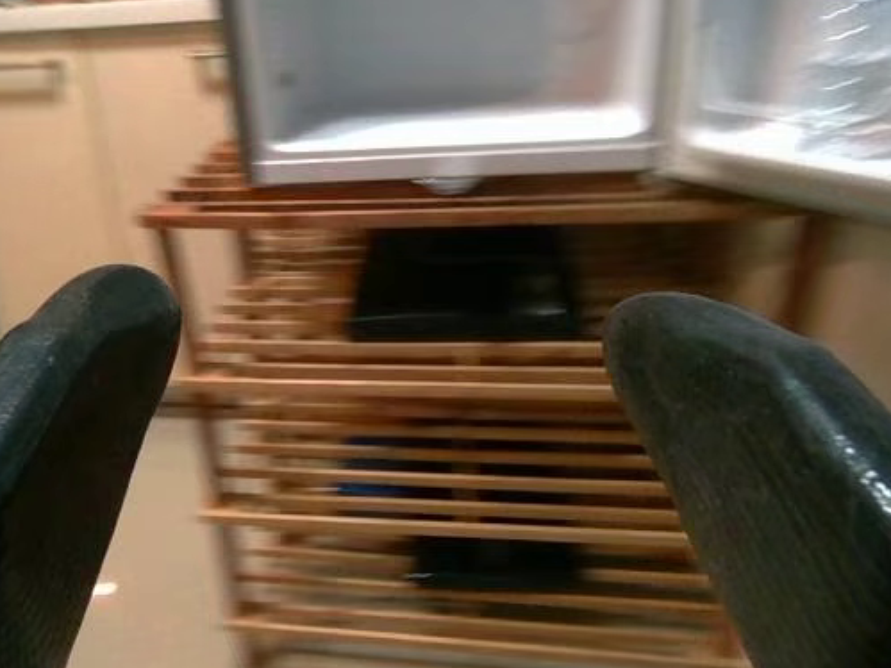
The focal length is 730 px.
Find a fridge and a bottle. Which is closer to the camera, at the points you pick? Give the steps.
Fridge: pixel (574, 2), depth ≈ 78.1 cm
Bottle: pixel (856, 93), depth ≈ 41.4 cm
Compare the depths: 41.4 < 78.1
Answer: bottle
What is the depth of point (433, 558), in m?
0.902
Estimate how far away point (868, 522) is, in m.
0.058
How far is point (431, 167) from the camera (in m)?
0.664
